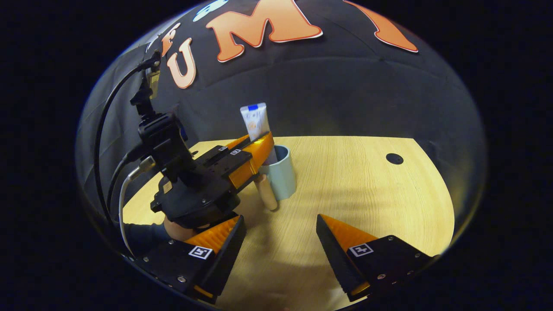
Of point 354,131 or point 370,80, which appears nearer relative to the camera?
point 370,80

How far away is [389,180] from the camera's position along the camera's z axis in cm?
22.4

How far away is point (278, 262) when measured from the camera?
0.499ft

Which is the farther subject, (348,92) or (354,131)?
(354,131)

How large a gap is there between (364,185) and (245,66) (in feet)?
1.650

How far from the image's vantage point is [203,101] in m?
0.523

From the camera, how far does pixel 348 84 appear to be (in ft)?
0.964

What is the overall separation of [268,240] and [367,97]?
45.7 cm

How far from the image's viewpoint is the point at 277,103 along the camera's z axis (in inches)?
16.85

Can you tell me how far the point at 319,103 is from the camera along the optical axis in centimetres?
37.5

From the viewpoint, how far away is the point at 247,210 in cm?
26.5

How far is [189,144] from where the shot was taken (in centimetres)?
81.7

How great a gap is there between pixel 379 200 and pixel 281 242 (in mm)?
195

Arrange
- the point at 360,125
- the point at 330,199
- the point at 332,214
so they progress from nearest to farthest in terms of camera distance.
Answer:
the point at 332,214, the point at 330,199, the point at 360,125

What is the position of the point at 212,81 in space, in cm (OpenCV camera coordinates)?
(-26.1, -35.2, 42.2)

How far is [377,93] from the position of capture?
0.271 meters

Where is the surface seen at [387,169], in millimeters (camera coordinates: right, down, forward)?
(259, 29, 252)

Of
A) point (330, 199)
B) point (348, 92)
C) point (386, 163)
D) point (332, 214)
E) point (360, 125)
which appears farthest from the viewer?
point (360, 125)

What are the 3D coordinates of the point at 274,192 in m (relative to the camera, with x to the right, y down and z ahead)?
(-0.006, 0.071, 0.256)

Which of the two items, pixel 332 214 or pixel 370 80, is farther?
pixel 370 80

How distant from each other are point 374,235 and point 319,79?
1.404 ft

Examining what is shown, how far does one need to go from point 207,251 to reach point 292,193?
0.226 metres

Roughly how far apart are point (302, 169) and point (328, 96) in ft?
0.830
